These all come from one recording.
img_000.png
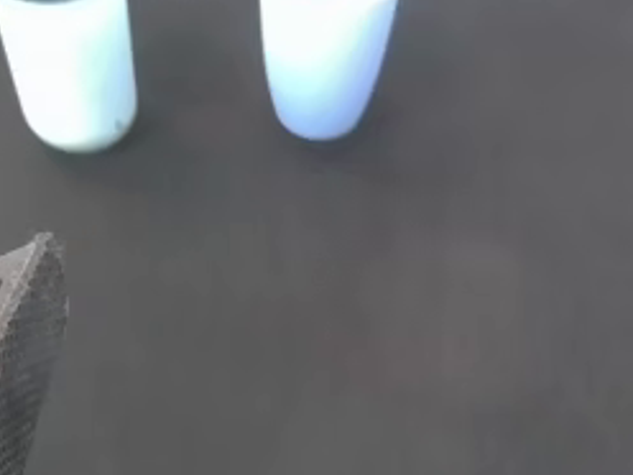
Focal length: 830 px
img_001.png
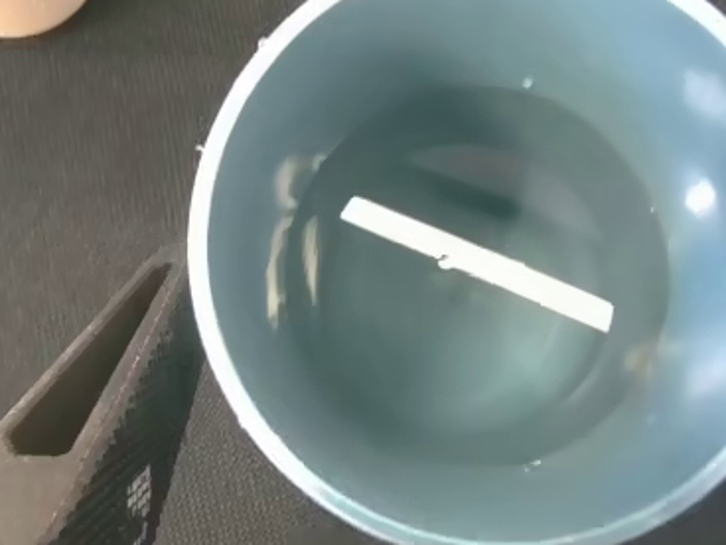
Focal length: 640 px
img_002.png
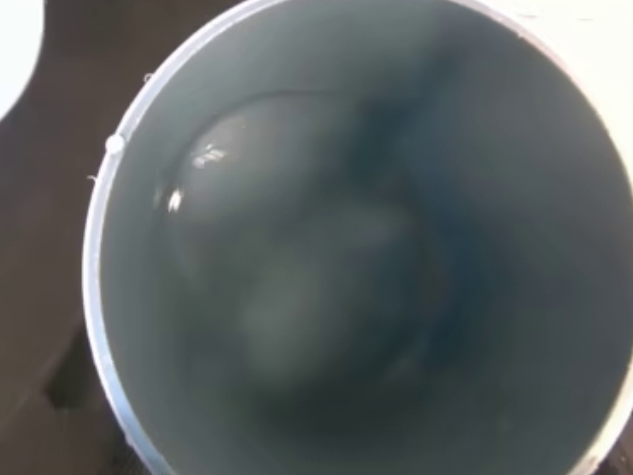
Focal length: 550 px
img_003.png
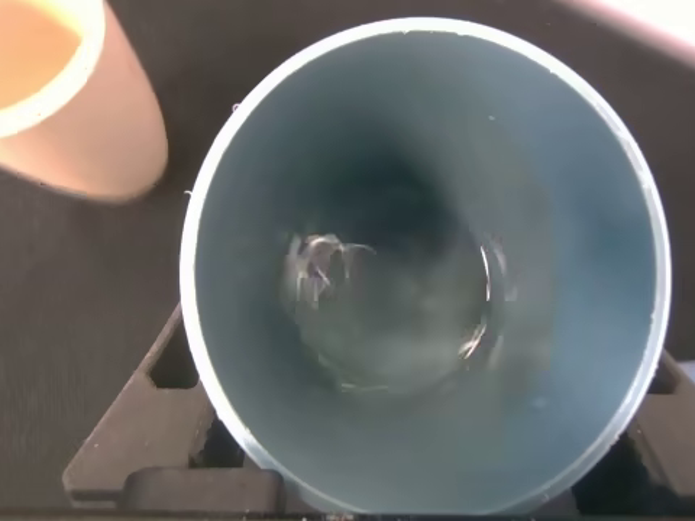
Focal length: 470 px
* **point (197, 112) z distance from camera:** 0.265 meters.
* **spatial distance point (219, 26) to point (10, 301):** 0.188 meters.
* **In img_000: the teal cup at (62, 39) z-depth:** 0.431 meters.
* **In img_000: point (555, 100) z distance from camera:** 0.563 meters.
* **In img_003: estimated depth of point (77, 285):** 0.244 meters.
